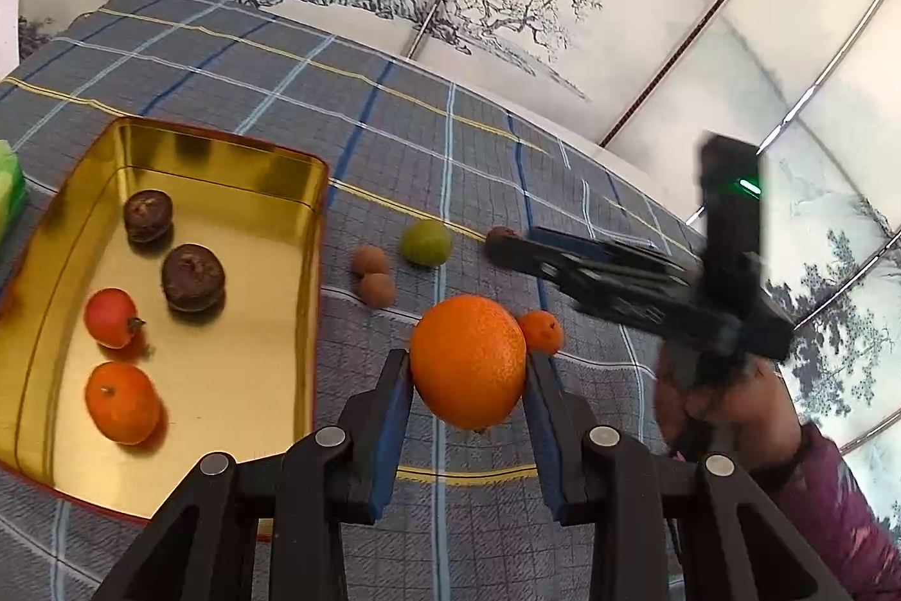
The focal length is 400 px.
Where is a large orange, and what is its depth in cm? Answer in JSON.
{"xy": [468, 361], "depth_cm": 10.2}
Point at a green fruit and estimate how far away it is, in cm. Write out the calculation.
Pixel: (427, 243)
Edge pixels: (400, 238), (452, 248)
Apparent size = √((452 − 400)² + (248 − 238)²) = 53 px
True size ≈ 4.0 cm
Depth = focal length × true size / apparent size = 400 × 4.0 / 53 = 30.2 cm
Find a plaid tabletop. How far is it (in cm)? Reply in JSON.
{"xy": [484, 531], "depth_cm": 19.5}
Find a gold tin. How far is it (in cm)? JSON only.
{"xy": [314, 300], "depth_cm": 19.3}
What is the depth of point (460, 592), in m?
0.163
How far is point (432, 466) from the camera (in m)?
0.212
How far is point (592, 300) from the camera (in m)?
0.172
